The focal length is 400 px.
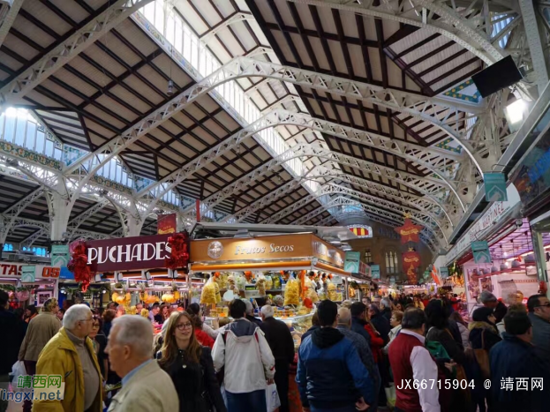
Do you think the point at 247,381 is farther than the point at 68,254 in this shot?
No

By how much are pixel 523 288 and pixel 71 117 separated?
1574 cm

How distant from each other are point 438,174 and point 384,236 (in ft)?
96.8

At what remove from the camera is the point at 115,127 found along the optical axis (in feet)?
51.5

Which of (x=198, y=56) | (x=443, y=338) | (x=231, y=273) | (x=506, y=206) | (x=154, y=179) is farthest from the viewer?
(x=154, y=179)

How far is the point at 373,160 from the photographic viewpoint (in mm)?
19810

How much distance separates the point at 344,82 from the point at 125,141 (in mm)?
9163

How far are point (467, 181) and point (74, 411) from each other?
15307mm

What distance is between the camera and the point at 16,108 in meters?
15.3

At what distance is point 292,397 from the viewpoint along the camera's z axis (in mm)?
5280

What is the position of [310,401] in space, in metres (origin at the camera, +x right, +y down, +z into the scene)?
(0.26, 1.44, 2.96)

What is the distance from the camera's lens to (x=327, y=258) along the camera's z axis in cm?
886

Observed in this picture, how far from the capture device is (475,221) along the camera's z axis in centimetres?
1142

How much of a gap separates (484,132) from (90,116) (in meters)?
13.1

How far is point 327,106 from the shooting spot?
50.4 ft

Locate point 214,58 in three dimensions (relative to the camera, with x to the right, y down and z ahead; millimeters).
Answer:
(-2422, -5945, 16191)

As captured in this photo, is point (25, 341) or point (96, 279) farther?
point (96, 279)

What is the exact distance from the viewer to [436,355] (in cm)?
321

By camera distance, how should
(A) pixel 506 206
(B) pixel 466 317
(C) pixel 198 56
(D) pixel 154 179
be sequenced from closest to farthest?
(A) pixel 506 206 < (B) pixel 466 317 < (C) pixel 198 56 < (D) pixel 154 179

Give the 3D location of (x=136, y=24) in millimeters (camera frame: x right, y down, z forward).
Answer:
(-4050, -5313, 11702)

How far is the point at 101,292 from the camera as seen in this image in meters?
15.6

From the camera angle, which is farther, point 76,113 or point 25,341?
point 76,113

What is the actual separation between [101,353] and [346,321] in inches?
114
